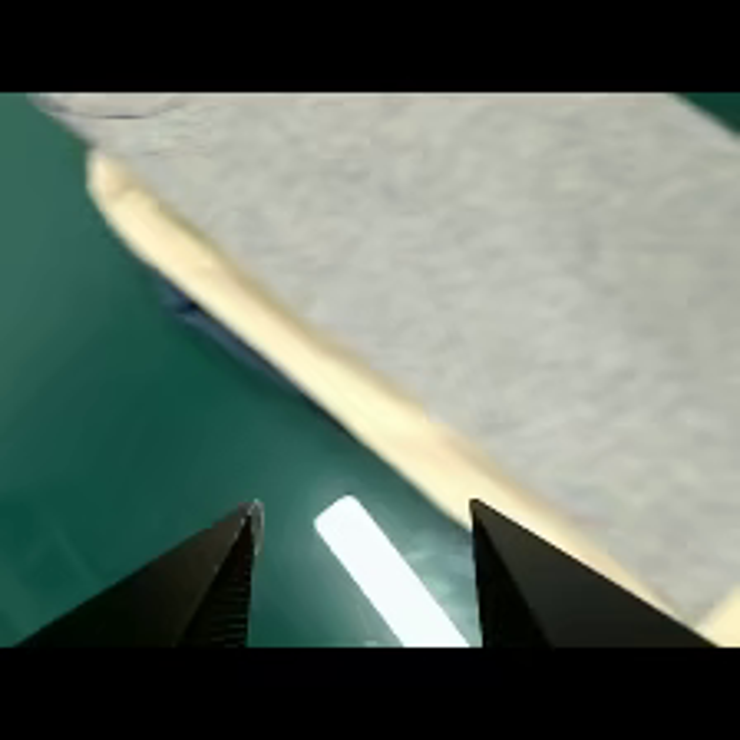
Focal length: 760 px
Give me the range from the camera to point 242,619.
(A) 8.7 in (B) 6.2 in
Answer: B
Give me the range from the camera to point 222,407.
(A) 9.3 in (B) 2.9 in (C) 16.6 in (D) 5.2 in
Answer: C
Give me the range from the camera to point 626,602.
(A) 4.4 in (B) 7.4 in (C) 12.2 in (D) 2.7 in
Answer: A
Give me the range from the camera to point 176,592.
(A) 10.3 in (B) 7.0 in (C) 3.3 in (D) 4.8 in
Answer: D
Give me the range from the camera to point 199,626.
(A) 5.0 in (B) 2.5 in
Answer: A
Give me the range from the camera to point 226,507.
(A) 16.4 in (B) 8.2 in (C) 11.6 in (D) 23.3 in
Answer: A
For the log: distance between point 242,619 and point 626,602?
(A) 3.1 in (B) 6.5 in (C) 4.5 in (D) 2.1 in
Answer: A
